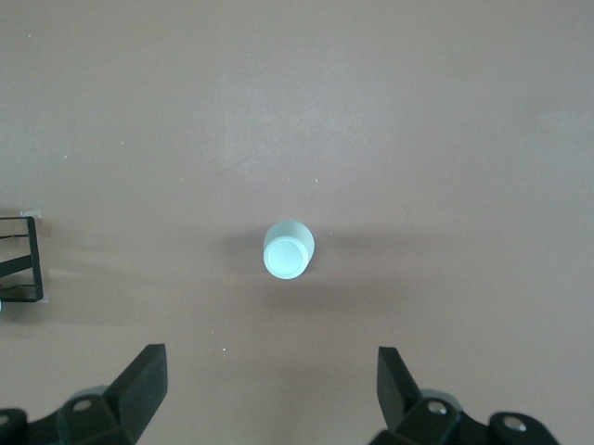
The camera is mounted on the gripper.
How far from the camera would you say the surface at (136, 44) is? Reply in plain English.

499 mm or so.

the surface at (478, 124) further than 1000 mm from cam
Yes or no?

no

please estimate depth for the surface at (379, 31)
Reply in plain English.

I'd say 487 mm.

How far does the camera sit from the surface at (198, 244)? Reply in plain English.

Somewhere near 540 mm.

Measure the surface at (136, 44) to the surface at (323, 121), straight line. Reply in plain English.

Looks like 283 mm.

